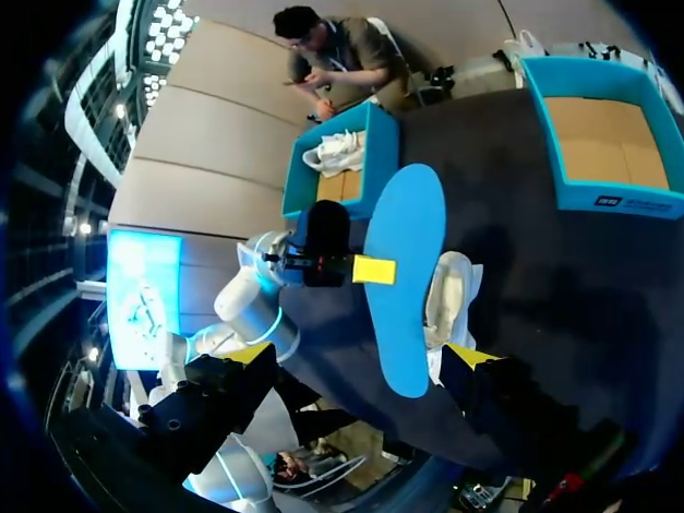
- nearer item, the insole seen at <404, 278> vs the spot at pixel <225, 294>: the insole seen at <404, 278>
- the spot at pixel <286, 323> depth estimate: 41.2 cm
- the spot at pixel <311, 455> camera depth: 158.8 cm
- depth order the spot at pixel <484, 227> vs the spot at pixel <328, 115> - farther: the spot at pixel <328, 115>
